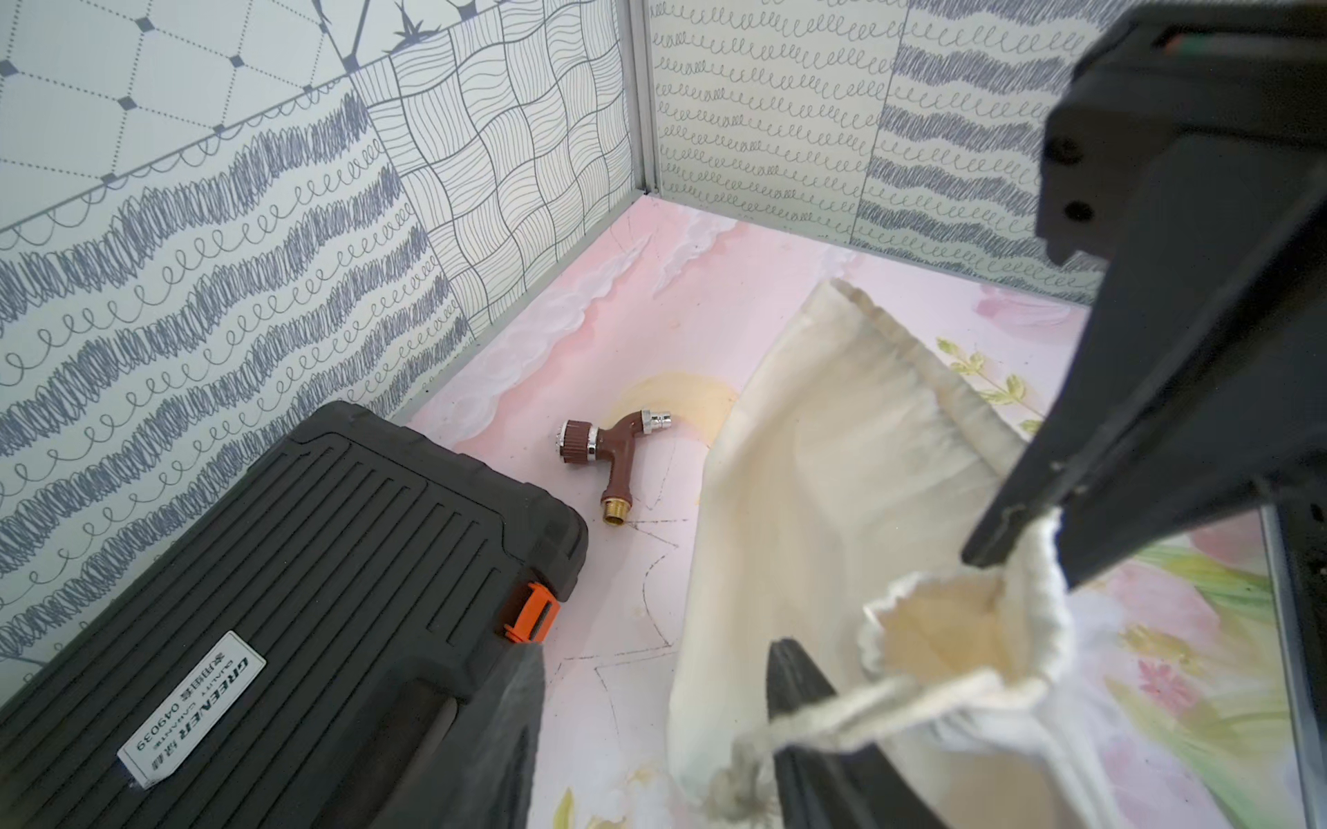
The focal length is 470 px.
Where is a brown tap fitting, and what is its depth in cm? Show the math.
Pixel: (619, 452)
Endpoints: (560, 430), (633, 465)
Size in the image = sqrt((633 - 560)^2 + (465 - 430)^2) = 81 px
Actual size: about 7.3 cm
Depth = focal length * actual size / size in the image = 470 * 7.3 / 81 = 42.4 cm
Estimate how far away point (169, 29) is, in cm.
28.8
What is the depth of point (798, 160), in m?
0.652
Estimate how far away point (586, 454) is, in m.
0.427
